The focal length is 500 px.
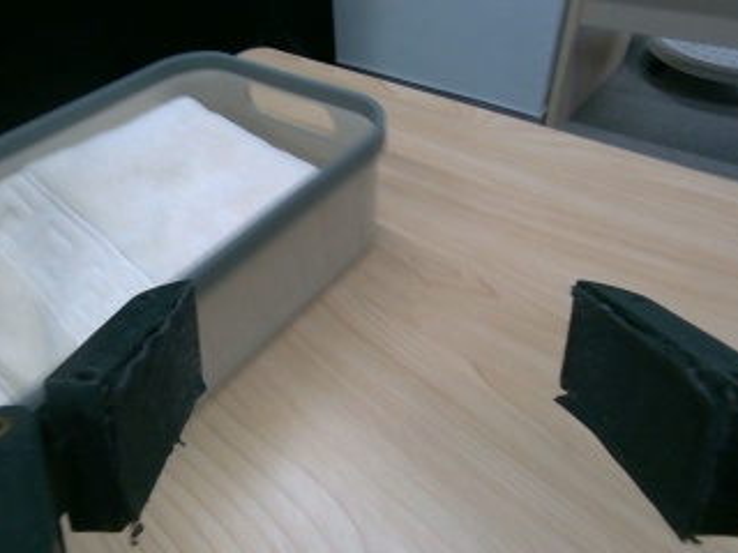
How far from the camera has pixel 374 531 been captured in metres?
0.211

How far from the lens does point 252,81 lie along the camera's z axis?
343mm

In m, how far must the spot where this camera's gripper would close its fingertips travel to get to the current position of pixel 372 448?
0.144

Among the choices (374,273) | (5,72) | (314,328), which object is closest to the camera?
(314,328)

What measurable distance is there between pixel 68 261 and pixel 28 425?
0.228 metres

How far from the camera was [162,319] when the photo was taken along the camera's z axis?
7.7 cm

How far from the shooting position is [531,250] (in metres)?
0.322

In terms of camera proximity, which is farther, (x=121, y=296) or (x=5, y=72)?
(x=5, y=72)

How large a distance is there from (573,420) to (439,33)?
1.393 metres

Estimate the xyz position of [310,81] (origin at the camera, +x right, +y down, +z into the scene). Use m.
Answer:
(-0.037, -0.122, 0.311)

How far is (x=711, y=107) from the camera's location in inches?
59.23

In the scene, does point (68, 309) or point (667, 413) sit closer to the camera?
point (667, 413)

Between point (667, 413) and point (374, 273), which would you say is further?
point (374, 273)

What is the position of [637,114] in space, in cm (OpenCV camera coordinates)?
(78.4, -47.7, 151.0)

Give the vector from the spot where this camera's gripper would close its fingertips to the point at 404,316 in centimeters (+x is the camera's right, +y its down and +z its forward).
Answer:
(1.8, 1.7, 17.8)

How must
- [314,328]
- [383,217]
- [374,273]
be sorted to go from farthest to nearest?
[383,217] → [374,273] → [314,328]

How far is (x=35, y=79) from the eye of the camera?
2.789ft

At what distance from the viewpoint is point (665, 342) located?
7.5 cm

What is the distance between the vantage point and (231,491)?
224mm

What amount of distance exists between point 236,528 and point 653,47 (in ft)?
6.186

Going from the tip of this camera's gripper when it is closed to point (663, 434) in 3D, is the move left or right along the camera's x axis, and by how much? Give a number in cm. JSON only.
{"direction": "right", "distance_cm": 4.0}

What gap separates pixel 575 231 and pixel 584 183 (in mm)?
56

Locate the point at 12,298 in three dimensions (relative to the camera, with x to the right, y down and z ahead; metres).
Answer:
(-0.180, 0.011, 0.241)

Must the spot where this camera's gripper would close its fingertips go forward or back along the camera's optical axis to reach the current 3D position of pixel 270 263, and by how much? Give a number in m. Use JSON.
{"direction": "forward", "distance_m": 0.128}

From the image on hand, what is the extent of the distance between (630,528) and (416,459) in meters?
0.089

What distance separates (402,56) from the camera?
4.970ft

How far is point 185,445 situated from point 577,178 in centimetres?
31.4
